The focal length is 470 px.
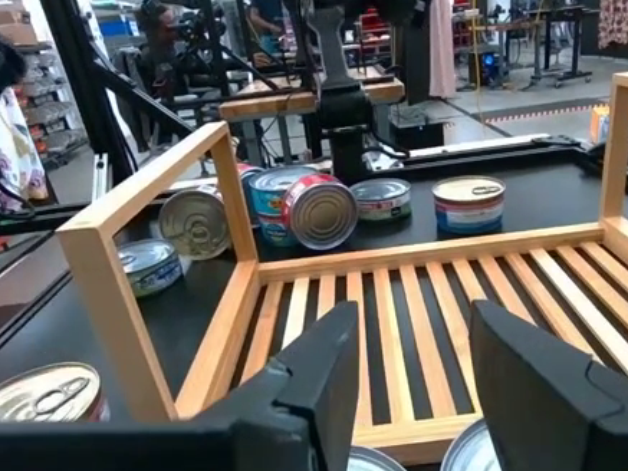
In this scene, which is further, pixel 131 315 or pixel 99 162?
pixel 99 162

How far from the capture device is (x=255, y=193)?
57.7 cm

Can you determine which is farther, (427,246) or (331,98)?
(331,98)

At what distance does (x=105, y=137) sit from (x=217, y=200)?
288 mm

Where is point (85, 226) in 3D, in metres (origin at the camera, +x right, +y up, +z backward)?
(-0.102, 0.004, -0.223)

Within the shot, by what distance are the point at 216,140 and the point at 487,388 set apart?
14.04 inches

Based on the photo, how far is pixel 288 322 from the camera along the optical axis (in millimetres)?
420

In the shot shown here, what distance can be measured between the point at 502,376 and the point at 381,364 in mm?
283

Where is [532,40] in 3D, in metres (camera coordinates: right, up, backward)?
(2.159, 1.926, -4.407)

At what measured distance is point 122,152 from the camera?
750 mm

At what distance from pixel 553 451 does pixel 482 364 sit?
0.029 metres

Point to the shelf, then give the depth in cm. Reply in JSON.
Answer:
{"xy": [433, 256], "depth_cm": 47.9}

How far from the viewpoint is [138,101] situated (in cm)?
73.6

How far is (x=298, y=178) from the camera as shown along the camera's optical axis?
0.561m

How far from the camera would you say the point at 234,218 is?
0.473 metres

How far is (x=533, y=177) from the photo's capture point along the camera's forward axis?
67.4 cm

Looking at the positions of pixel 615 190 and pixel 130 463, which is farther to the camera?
pixel 615 190

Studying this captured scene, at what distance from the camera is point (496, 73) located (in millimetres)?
4323
